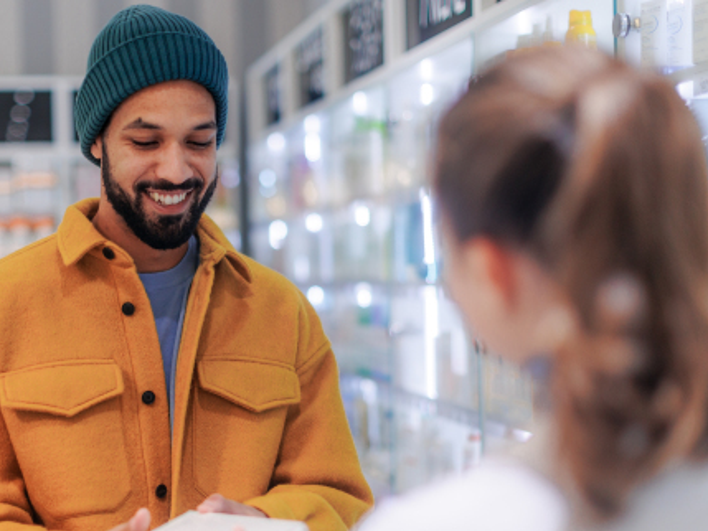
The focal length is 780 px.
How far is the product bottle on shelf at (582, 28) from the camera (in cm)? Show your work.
Endpoints: (585, 10), (585, 45)
Physical span ≈ 8.2 cm
Span in pixels = 45 − 10 = 35 px
Depth = focal length × physical span ÷ span in pixels = 780 × 8.2 ÷ 35 = 182.7 cm
